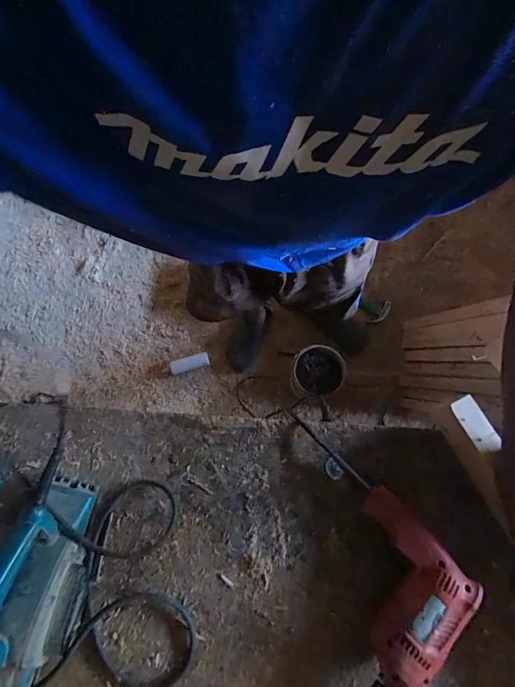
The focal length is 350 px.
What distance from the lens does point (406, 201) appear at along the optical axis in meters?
0.332

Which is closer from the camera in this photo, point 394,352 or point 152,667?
point 152,667

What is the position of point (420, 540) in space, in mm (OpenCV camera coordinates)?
(214, 261, 486)

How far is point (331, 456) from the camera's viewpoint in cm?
52.8

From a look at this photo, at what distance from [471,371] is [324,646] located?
766 millimetres

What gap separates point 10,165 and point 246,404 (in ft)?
3.930

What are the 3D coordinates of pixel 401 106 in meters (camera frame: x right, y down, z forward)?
(0.079, -0.132, 0.200)

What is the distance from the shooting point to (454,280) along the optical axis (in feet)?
4.825

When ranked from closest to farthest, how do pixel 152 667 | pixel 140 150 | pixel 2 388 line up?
1. pixel 140 150
2. pixel 152 667
3. pixel 2 388

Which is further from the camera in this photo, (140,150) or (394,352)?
(394,352)

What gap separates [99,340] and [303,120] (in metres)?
1.411

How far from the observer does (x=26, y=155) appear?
22.1 cm

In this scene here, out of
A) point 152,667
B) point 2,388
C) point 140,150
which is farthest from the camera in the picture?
point 2,388

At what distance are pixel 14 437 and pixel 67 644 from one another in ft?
0.970

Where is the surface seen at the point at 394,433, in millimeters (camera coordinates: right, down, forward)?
(204, 134, 548)

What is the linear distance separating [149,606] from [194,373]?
0.952m

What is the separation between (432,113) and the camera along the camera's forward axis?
20.3cm

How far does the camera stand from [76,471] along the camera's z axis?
1.741 feet

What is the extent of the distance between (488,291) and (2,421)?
160.7cm

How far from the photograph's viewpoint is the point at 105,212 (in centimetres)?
28.7

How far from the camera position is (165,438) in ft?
1.803

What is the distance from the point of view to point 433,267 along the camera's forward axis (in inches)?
58.60

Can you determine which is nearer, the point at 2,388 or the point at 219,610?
the point at 219,610
